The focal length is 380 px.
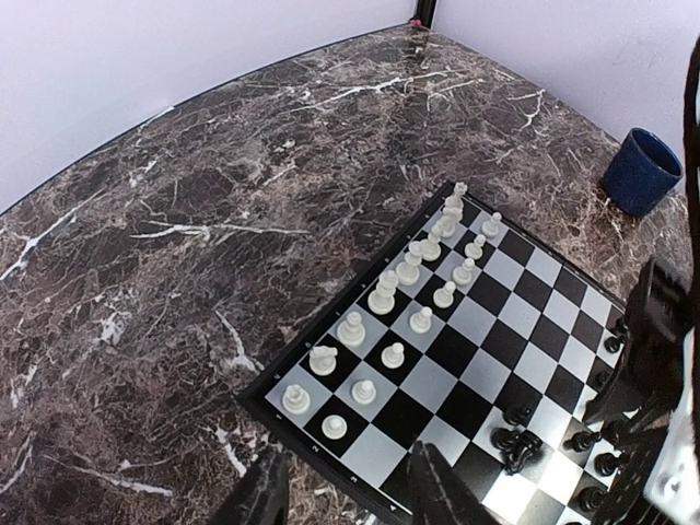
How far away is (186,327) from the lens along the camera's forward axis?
27.7cm

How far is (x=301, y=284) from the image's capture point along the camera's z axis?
11.98 inches

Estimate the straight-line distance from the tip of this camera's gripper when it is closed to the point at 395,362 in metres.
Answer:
0.161

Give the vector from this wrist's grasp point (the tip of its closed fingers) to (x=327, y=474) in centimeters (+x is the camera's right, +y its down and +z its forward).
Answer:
(-1.1, 7.9, 12.0)

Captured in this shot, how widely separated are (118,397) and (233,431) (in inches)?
3.77

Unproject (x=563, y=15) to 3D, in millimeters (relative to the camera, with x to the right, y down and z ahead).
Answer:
(397, -440, 482)

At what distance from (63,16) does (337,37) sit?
18.02 inches

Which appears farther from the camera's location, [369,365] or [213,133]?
[213,133]

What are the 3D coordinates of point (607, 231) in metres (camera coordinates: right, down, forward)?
(0.316, -0.039, 0.365)

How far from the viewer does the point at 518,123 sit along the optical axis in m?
0.465

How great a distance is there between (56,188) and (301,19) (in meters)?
0.441

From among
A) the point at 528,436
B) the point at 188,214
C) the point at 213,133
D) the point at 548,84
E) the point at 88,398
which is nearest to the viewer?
the point at 528,436

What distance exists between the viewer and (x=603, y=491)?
0.655ft

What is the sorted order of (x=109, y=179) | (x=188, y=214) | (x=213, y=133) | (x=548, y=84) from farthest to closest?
(x=548, y=84), (x=213, y=133), (x=109, y=179), (x=188, y=214)

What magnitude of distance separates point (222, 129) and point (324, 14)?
311 mm

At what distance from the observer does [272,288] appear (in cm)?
30.1

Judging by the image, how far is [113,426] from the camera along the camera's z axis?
0.228 metres

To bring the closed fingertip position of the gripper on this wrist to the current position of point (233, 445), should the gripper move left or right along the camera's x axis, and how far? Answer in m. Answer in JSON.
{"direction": "left", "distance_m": 0.076}

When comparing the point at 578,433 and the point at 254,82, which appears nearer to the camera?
the point at 578,433

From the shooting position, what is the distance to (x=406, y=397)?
0.795ft

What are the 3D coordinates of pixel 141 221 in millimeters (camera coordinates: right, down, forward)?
(-194, -42, 330)

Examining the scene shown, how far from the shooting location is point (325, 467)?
21.5 centimetres

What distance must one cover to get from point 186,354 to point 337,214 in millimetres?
182

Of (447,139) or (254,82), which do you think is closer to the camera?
(447,139)

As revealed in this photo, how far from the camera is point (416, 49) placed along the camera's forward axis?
1.859ft

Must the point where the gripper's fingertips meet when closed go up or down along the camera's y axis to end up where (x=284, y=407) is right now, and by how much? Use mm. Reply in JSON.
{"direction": "down", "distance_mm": 38}

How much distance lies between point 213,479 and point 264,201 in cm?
24.6
